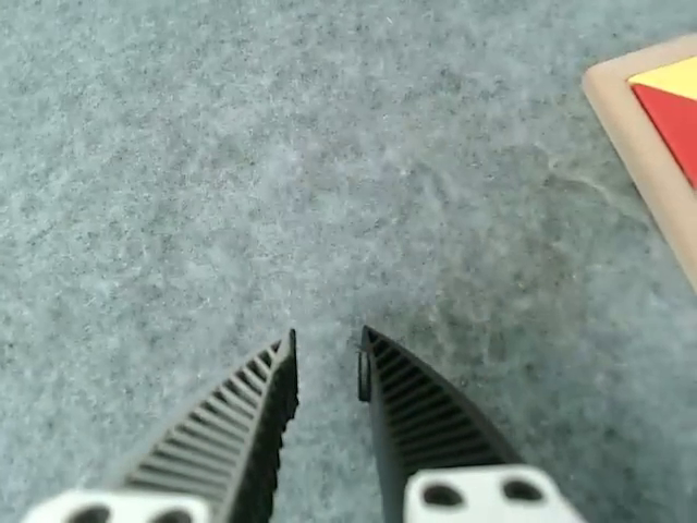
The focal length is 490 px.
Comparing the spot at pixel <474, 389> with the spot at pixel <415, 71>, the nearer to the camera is the spot at pixel <474, 389>.
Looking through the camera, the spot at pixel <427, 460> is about 8 cm away.
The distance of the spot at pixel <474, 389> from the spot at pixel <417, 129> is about 9 cm.
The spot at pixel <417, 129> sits 18 cm from the camera.
